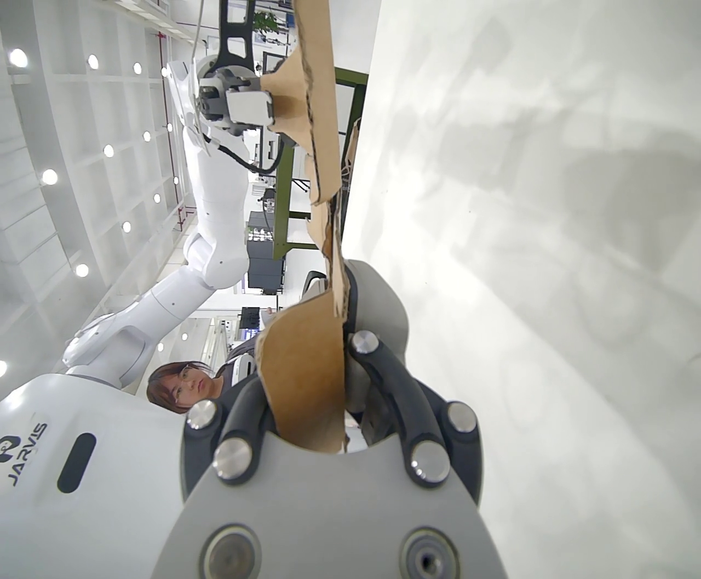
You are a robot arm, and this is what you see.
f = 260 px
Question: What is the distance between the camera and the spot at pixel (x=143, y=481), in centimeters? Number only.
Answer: 30.2

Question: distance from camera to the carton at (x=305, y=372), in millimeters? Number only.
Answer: 81

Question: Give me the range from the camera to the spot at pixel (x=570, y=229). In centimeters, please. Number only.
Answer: 17.5

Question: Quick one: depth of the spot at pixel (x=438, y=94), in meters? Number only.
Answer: 0.320

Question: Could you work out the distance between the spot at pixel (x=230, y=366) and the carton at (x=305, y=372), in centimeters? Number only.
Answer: 108.3

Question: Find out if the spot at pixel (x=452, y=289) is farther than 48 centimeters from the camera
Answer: No.

